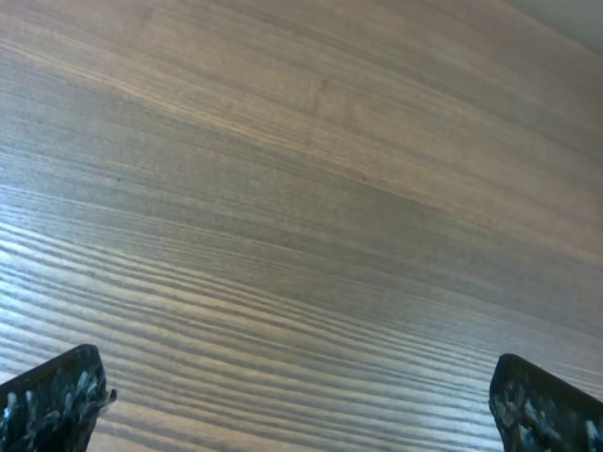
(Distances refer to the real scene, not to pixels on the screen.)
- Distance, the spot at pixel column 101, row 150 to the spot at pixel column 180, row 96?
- around 7.9 cm
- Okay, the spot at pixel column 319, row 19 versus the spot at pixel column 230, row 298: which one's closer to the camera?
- the spot at pixel column 230, row 298
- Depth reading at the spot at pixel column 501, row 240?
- around 40.2 cm
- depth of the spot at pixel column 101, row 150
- around 29.1 cm
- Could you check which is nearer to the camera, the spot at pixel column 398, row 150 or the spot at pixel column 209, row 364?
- the spot at pixel column 209, row 364
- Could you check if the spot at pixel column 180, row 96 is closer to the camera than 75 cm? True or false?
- true
